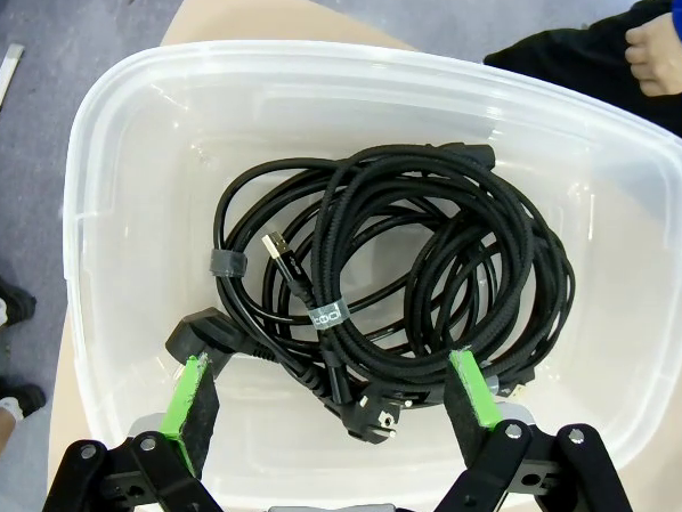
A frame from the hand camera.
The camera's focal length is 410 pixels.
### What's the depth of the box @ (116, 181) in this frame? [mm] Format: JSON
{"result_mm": 161}

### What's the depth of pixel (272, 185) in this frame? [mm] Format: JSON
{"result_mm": 238}

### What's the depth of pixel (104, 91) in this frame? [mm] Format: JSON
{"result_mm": 129}

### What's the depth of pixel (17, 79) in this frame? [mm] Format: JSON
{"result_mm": 936}

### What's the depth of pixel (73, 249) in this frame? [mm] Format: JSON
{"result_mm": 135}

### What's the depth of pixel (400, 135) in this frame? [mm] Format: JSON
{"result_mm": 227}

